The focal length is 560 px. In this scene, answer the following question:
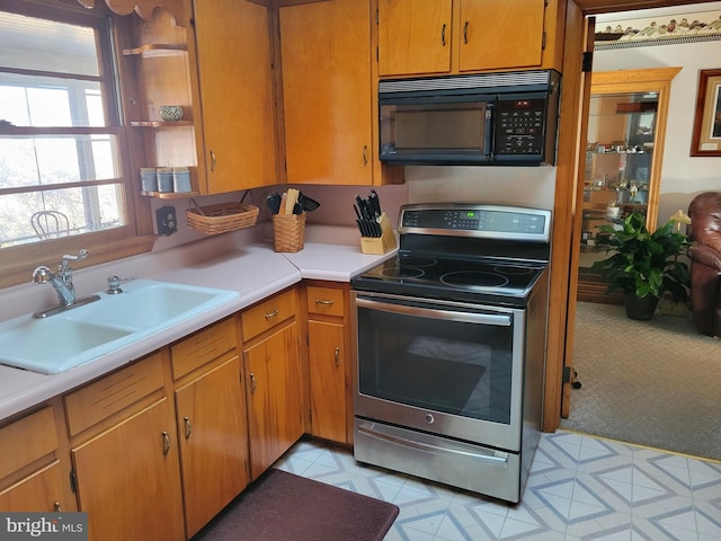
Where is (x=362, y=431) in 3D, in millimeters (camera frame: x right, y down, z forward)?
(7, 706, 2467)

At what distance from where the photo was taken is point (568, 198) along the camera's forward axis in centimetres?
251

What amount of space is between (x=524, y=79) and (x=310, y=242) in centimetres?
138

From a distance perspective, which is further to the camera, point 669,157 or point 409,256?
point 669,157

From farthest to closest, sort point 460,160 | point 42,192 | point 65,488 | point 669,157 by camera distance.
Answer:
1. point 669,157
2. point 460,160
3. point 42,192
4. point 65,488

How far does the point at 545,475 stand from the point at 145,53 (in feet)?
7.88

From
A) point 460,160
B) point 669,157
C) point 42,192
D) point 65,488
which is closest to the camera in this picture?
point 65,488

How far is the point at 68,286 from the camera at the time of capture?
6.35 ft

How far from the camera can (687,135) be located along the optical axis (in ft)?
15.2

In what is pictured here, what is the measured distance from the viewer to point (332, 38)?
251 centimetres

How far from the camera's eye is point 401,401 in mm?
2348

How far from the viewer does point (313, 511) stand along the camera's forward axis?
2209mm

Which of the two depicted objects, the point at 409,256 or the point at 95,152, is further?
the point at 409,256

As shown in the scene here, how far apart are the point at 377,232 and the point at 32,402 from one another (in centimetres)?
167

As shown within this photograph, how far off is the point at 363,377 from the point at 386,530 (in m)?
0.61

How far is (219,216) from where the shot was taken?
96.2 inches

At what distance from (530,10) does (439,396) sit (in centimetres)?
154

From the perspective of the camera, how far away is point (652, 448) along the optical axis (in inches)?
103

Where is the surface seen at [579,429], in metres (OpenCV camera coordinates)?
(1.09, 0.79, 2.79)

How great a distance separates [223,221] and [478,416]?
1.33 metres

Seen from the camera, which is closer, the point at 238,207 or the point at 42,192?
the point at 42,192

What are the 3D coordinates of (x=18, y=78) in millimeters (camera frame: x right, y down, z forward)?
(-1164, -654, 1908)

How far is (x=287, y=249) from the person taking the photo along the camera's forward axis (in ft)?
9.15
